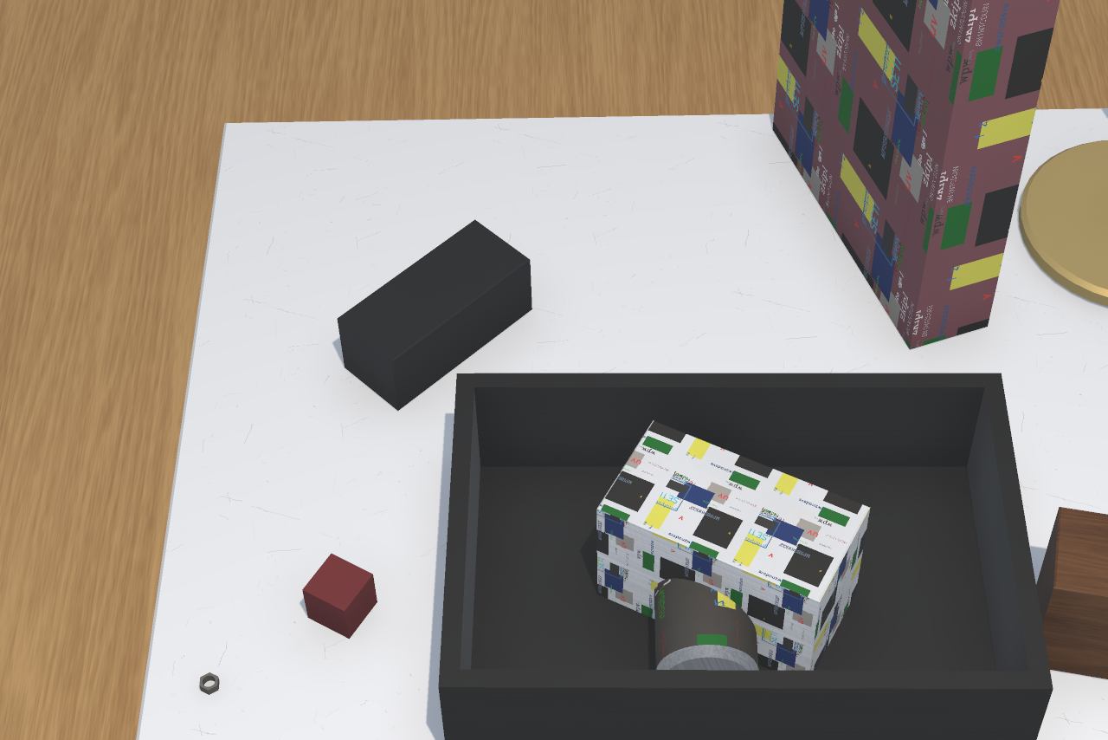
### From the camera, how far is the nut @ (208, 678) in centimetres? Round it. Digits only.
109

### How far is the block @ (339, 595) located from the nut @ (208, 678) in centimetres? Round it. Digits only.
8

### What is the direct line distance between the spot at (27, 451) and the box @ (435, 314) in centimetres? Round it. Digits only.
119

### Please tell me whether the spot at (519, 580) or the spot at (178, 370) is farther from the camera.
spot at (178, 370)

